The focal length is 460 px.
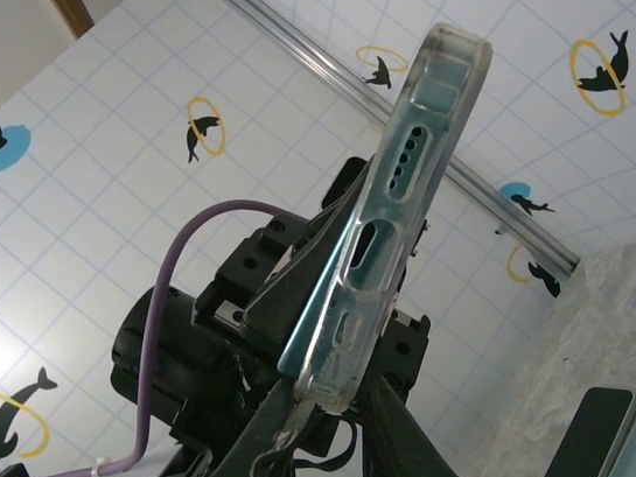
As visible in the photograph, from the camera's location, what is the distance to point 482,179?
0.83m

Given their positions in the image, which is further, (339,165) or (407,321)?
(339,165)

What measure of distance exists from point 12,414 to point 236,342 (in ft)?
2.26

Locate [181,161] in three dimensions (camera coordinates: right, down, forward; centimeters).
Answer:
(-23.8, -13.4, 79.8)

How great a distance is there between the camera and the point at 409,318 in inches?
8.95

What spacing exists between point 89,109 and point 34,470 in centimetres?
58.4

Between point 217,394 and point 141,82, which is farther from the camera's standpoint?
point 141,82

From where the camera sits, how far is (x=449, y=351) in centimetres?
79.7

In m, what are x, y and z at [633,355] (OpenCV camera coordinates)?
(0.368, 0.136, 0.525)

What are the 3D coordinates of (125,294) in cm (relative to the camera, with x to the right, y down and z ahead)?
(-31.4, 9.1, 74.6)

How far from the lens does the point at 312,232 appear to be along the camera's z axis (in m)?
0.21

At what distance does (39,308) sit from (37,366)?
3.54 inches

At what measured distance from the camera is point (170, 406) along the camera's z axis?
0.27 metres

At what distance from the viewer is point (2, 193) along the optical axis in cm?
74.8

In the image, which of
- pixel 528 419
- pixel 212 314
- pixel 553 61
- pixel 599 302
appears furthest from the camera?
pixel 599 302

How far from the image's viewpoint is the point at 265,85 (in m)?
0.84

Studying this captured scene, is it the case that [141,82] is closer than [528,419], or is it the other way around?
[528,419]

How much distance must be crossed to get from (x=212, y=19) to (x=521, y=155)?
0.61m

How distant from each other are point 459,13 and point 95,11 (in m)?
2.19

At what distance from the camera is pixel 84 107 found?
31.13 inches

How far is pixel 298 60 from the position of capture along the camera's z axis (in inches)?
33.81

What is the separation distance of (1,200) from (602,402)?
0.90m

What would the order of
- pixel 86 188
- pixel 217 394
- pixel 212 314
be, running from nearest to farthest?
pixel 212 314
pixel 217 394
pixel 86 188
